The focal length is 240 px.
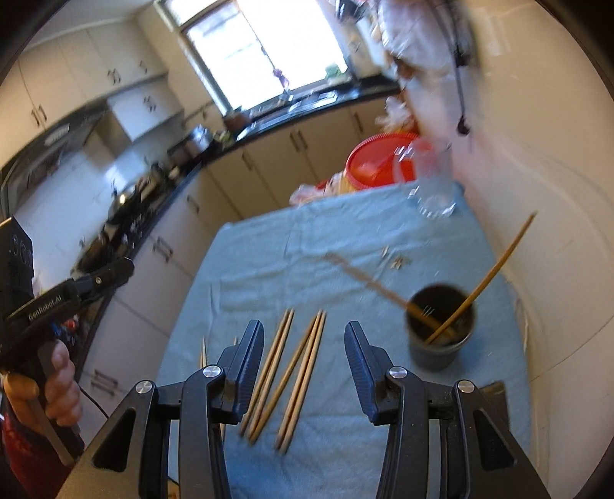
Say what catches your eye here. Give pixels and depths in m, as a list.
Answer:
- loose wooden chopsticks (286,374): 0.340 m

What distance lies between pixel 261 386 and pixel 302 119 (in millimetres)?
1407

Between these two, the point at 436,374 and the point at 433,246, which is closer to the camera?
the point at 436,374

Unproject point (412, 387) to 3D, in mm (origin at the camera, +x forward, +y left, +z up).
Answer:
(68, -38, -42)

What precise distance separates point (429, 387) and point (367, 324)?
286 mm

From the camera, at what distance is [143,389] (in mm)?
62

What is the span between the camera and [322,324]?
1.239 feet

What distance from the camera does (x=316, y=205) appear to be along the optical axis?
0.608 m

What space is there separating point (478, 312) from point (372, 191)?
1.286 feet

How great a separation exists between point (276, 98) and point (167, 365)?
2.043 metres

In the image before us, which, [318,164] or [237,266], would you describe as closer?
[237,266]

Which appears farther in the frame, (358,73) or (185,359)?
(358,73)

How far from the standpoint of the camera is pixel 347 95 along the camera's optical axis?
3.885ft

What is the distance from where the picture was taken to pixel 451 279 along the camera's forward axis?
331 millimetres

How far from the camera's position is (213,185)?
1.625 meters

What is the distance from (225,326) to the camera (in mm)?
459

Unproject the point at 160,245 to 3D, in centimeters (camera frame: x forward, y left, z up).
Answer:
(114.1, 78.3, 11.2)

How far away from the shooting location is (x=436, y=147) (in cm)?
34.9
